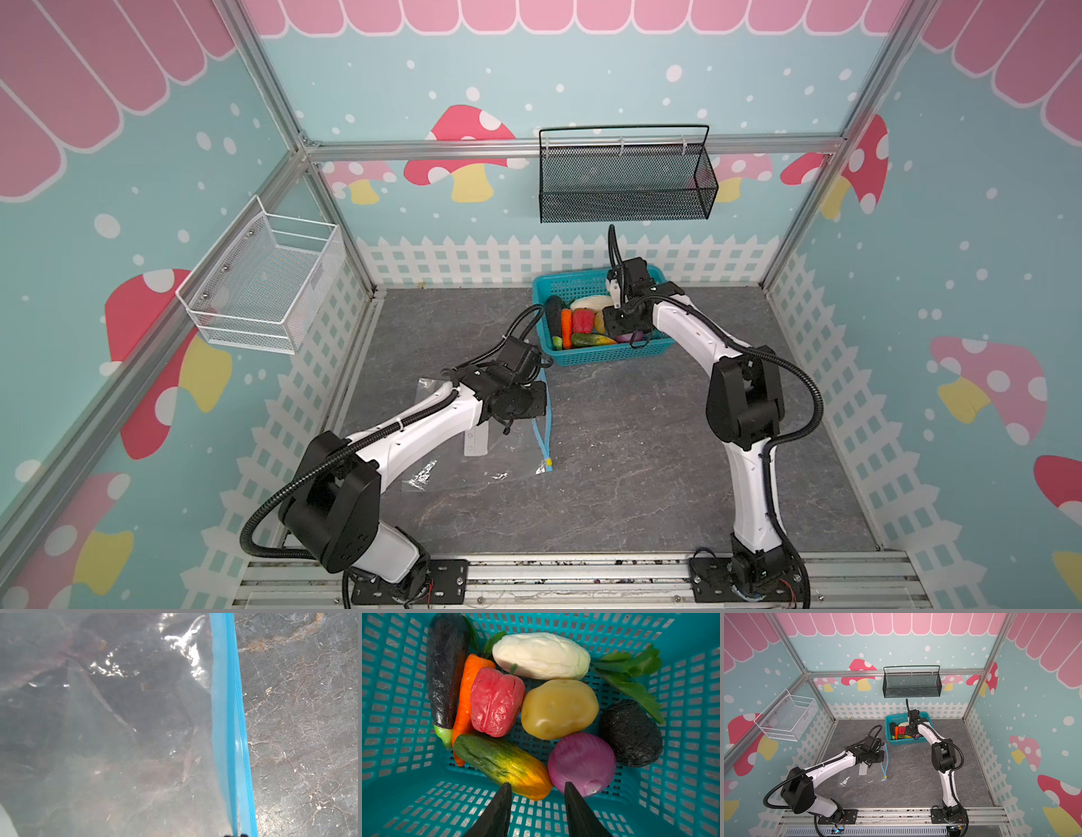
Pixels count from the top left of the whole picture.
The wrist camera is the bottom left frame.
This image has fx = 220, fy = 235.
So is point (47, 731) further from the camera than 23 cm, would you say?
no
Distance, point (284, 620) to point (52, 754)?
21.8 cm
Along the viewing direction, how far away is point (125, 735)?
18.8 cm
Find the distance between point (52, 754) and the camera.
18.7 cm
